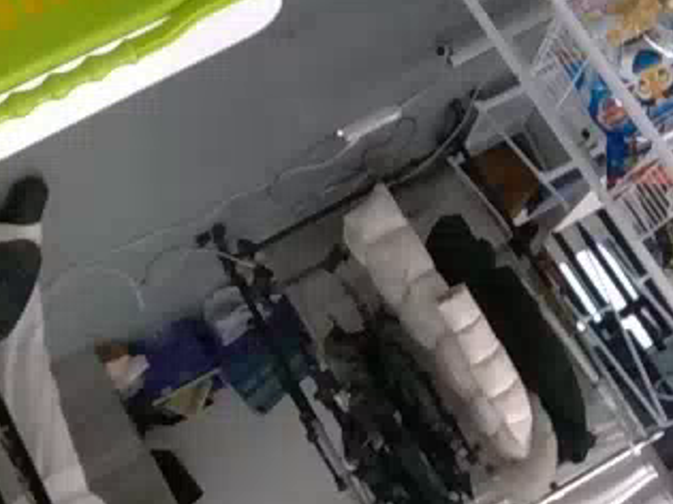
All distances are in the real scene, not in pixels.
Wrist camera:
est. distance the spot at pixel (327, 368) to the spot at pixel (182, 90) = 1.4 m
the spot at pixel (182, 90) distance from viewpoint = 2.3 m
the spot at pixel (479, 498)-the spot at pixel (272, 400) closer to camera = The spot at pixel (479, 498)
